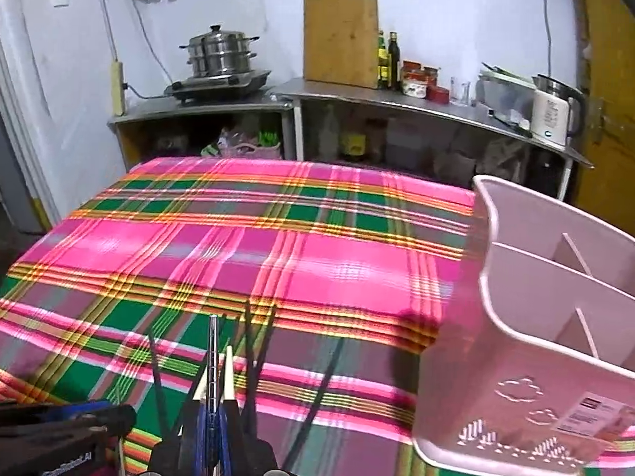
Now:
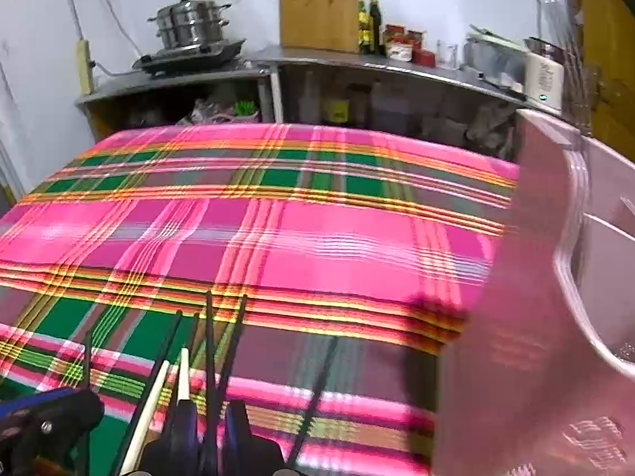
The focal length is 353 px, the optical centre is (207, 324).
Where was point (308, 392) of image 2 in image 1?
[321, 375]
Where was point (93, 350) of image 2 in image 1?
[154, 340]
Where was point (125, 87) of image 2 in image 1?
[156, 111]
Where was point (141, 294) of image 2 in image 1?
[192, 300]
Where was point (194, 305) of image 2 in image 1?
[235, 310]
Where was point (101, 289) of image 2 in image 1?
[158, 295]
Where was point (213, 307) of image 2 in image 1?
[250, 313]
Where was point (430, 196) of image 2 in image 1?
[425, 232]
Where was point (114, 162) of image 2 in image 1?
[157, 187]
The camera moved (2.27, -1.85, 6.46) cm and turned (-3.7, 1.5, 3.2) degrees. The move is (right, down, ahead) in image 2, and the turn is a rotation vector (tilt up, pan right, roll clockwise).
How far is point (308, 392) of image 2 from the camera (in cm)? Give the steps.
In image 1: (321, 375)
Lens distortion: small
Without the rotation = (321, 375) rotated by (3.7, -1.5, -3.2) degrees = (312, 346)
Shift in y = 346 - 392 = -46 px
Pixels from centre = 346 - 324 = 22 px
Depth = (focal length × move down - pixels from centre × move ahead) / shift = (353 × (-1.85) - 22 × 6.46) / (-46) = (-653.05 - 142.12) / (-46) = -795.17 / (-46) = 17.3 cm
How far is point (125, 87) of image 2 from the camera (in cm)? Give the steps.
In image 1: (156, 111)
Lens distortion: too large to triangulate
Depth ≈ 102.5 cm
